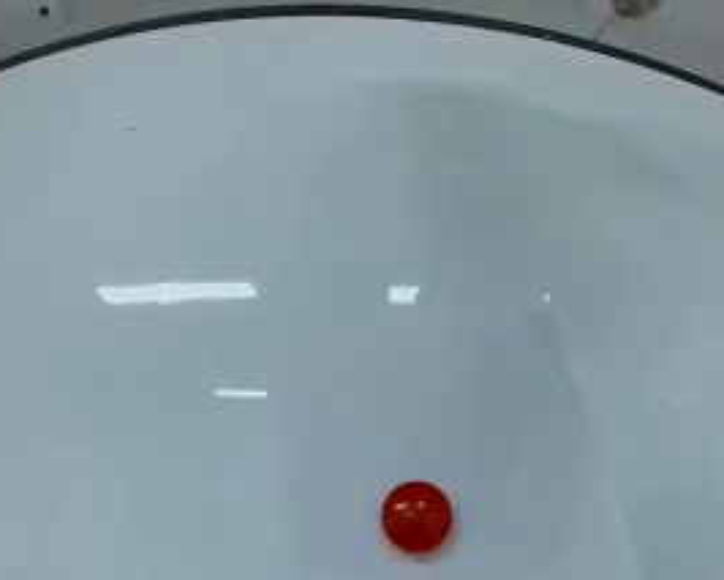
(1) What's the distance to the magnet located at (x=417, y=516) from the camera position? I need it in centimetres. Round it. Return JSON.
Solution: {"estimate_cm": 15}
(2) Distance of pixel (x=423, y=306) from the lens? I need it in centimetres. Round it. Return JSON.
Solution: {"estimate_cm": 20}
(3) i need the depth for pixel (x=613, y=309)
I need it in centimetres. Round it. Return JSON.
Solution: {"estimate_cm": 20}
(4) From where this photo was taken, how far away is pixel (x=327, y=99)? I need it in centimetres. Round it. Return JSON.
Solution: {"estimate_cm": 28}
(5) Please report the distance between the lens and pixel (x=513, y=34). I need it in centimetres. Round it. Return JSON.
Solution: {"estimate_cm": 33}
(6) Estimate how far from the lens pixel (x=624, y=175) is. I need it in centimetres. Round it. Return JSON.
Solution: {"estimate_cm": 25}
